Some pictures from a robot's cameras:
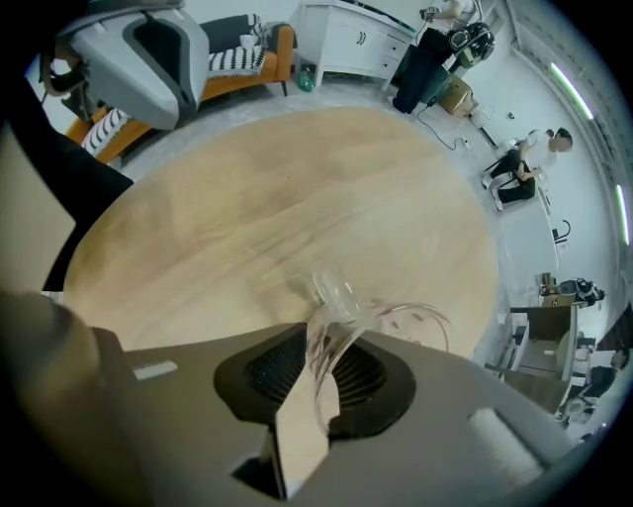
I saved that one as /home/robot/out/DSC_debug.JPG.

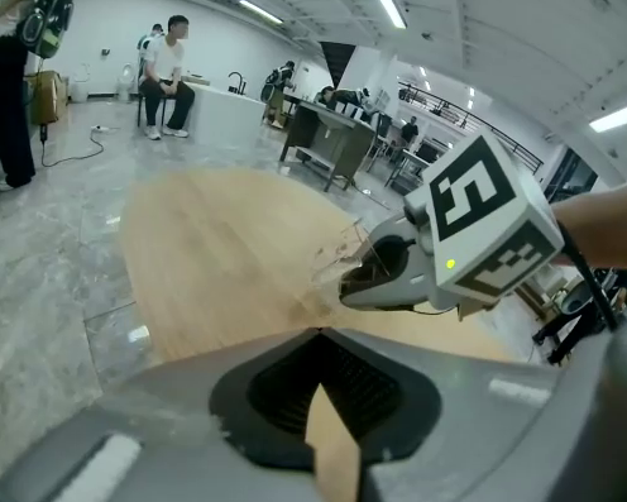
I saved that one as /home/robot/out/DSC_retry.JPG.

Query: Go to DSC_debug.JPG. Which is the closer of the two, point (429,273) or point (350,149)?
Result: Pretty sure it's point (429,273).
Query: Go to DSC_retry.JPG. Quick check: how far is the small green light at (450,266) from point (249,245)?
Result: Best guess: 26.8 centimetres.
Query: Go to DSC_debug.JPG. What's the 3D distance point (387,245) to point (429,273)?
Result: Looks like 6.9 centimetres.
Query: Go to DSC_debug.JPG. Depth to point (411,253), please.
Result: 16.4 centimetres, roughly.
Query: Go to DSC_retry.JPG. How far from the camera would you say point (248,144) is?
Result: That's 203.4 centimetres.
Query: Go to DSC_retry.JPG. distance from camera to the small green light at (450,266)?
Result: 9.2 centimetres, roughly.
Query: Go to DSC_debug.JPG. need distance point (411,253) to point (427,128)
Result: Straight line: 189.0 centimetres.
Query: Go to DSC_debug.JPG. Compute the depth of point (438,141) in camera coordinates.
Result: Looks like 107.0 centimetres.
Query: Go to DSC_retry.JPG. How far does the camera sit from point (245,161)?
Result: Around 173.4 centimetres.
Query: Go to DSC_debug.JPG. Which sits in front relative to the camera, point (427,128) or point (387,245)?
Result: Point (387,245) is closer.
